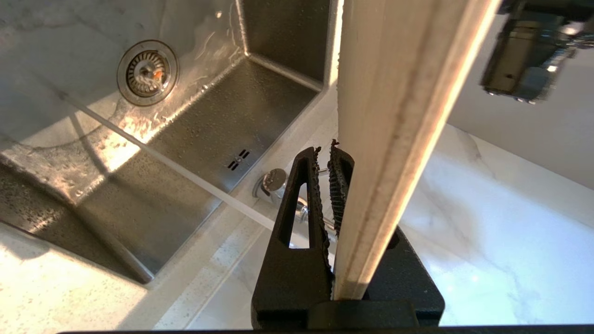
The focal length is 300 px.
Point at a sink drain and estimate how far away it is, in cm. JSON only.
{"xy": [147, 68], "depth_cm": 50.4}
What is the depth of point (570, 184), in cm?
66.2
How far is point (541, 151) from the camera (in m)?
0.666
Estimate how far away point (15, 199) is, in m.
0.402
